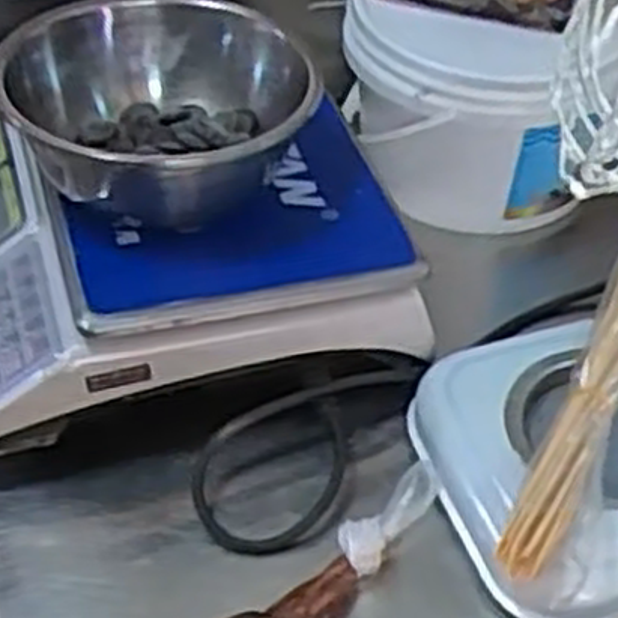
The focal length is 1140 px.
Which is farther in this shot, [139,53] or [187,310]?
[139,53]

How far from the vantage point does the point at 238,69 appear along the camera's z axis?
0.819m

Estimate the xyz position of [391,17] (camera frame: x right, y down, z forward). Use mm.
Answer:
(66, -230, 912)

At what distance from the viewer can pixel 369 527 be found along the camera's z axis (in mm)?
685

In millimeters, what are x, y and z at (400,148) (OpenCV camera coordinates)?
(72, -126, 903)

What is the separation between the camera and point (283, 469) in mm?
795

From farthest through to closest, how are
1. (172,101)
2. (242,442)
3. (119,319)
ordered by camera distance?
(172,101) > (242,442) > (119,319)

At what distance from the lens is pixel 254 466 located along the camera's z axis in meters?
0.784

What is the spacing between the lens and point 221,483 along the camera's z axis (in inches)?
30.69

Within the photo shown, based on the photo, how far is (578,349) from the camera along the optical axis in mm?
775

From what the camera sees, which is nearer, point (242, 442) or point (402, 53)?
point (242, 442)

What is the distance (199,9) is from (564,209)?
33.6 cm

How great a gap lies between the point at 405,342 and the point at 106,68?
28.2cm

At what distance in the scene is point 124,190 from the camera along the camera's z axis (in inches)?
28.83

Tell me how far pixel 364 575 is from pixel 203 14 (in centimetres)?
40.6

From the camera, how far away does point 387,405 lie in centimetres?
78.9

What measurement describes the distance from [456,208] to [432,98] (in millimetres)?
110

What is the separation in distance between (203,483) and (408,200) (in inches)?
12.17

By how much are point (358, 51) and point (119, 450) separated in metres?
0.368

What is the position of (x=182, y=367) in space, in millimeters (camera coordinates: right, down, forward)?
(-81, 38, 741)

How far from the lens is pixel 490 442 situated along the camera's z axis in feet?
2.347

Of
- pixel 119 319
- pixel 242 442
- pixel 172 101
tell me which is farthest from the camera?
pixel 172 101

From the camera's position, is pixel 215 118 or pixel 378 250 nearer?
pixel 378 250
